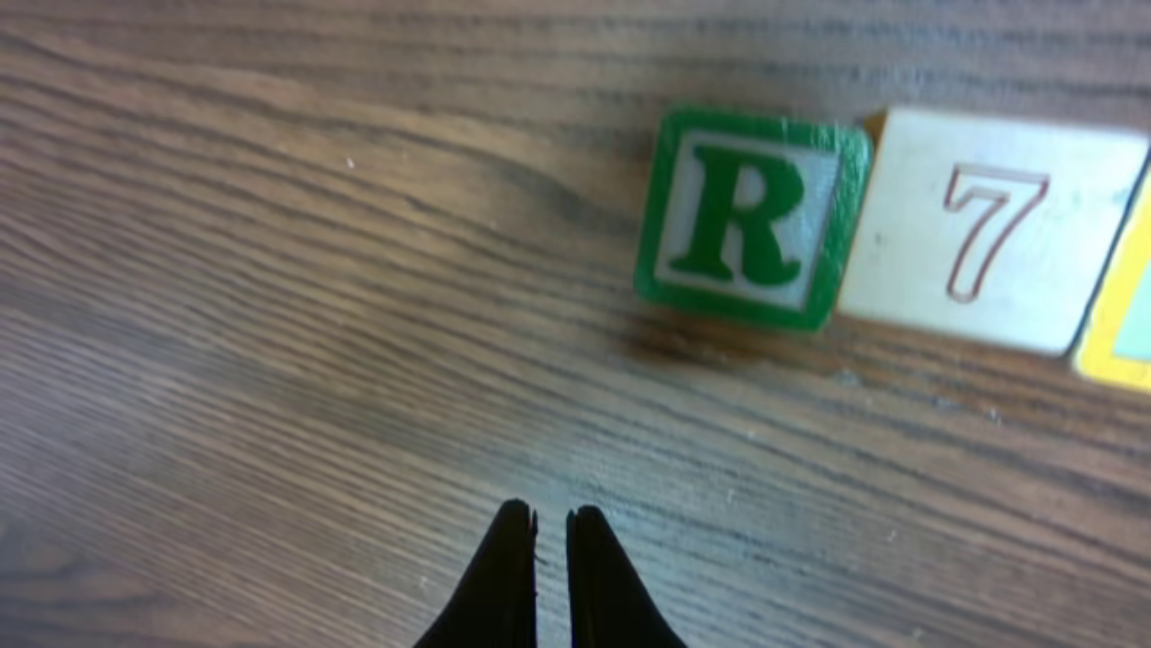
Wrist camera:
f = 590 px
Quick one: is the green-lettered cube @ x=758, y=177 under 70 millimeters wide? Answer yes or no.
Yes.

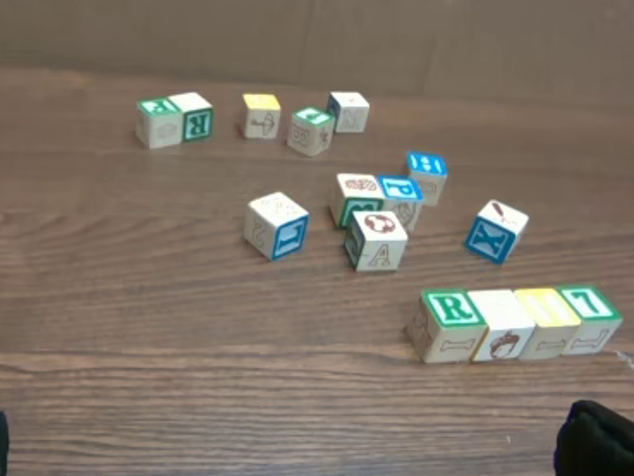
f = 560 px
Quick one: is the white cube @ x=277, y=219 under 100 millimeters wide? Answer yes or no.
Yes.

